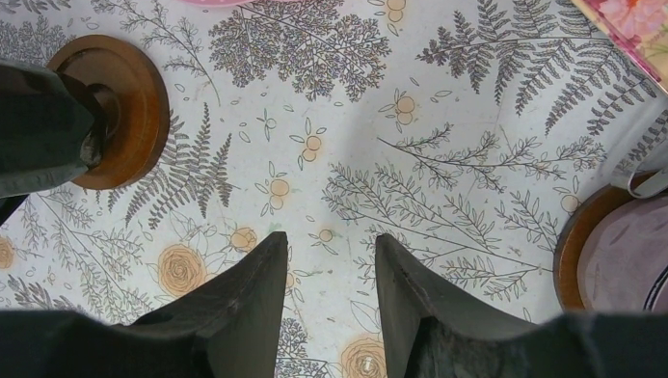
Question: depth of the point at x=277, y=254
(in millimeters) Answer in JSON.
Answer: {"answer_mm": 123}

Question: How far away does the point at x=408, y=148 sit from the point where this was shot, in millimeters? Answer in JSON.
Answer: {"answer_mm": 247}

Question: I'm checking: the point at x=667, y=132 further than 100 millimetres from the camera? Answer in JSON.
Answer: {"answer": true}

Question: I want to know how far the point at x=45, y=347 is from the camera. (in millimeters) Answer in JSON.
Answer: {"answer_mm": 33}

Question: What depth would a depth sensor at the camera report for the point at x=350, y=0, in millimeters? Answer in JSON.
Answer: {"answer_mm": 250}

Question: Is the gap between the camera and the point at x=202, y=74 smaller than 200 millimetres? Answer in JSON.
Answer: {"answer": false}

